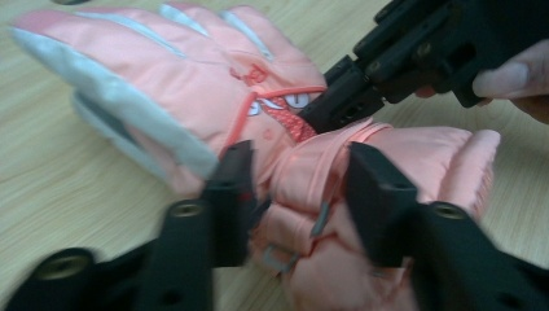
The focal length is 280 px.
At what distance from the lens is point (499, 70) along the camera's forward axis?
11.3cm

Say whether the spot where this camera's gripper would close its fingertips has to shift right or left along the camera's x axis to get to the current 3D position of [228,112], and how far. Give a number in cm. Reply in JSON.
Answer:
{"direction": "left", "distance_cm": 2.7}

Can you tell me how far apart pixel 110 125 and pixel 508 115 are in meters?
0.273

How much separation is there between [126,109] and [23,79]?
186 mm

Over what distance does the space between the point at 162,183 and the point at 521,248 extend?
0.210 m

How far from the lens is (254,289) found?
0.140 m

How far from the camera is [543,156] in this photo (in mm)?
194

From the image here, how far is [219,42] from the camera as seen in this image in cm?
13.2

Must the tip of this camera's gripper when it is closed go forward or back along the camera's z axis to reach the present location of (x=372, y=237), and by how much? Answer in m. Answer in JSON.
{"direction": "back", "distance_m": 0.035}

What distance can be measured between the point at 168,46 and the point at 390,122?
158 millimetres

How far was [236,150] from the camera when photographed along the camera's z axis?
9.7cm

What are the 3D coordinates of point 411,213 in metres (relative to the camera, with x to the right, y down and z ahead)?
(0.035, 0.015, 0.071)

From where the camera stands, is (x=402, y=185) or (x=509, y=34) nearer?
(x=402, y=185)

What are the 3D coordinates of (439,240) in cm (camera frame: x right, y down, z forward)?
(3.4, 1.7, 5.8)

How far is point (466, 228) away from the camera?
0.061 metres

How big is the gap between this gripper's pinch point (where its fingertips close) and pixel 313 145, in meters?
0.013

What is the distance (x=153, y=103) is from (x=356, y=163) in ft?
0.237

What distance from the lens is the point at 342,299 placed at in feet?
0.290

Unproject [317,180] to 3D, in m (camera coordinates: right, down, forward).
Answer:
(0.015, 0.009, 0.100)

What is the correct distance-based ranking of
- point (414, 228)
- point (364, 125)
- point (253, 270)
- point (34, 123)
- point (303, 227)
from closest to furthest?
point (414, 228) < point (303, 227) < point (364, 125) < point (253, 270) < point (34, 123)

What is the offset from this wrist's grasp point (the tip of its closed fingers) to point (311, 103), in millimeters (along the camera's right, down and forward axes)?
(10, -35, 33)

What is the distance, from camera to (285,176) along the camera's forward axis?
0.350 feet

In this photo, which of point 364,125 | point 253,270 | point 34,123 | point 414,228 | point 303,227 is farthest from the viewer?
point 34,123

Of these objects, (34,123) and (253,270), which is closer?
(253,270)

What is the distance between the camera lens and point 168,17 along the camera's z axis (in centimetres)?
14.3

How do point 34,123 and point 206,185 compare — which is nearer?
point 206,185

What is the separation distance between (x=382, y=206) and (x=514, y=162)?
0.587ft
